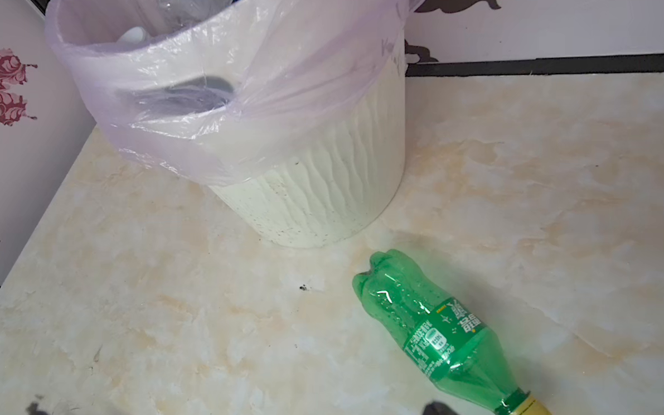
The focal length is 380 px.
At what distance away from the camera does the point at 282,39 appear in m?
0.203

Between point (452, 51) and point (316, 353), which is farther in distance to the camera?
point (452, 51)

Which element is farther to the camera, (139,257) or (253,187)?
(139,257)

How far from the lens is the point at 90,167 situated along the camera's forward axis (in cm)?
61.8

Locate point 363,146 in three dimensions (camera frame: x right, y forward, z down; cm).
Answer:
(2.1, 33.0, -4.8)

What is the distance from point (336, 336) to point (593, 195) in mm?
263

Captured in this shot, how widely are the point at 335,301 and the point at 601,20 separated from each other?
0.393 meters

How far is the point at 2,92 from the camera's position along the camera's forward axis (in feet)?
1.820

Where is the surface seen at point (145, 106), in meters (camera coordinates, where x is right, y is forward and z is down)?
(-0.114, 0.211, -0.059)

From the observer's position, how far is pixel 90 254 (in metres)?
0.522

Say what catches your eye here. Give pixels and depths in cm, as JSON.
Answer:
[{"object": "tabletop", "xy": [209, 346], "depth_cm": 41.5}, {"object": "ribbed matt plastic bin", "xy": [325, 184], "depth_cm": 33.6}, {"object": "shiny green plastic bottle", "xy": [441, 341], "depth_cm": 32.0}]

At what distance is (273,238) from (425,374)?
0.664 feet

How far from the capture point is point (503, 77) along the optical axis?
49.8cm

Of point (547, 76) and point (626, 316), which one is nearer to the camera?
point (626, 316)

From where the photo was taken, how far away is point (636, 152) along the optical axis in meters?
0.425

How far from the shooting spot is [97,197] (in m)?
0.576

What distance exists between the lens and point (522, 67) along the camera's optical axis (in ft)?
1.682

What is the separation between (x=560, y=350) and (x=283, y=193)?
0.831 ft
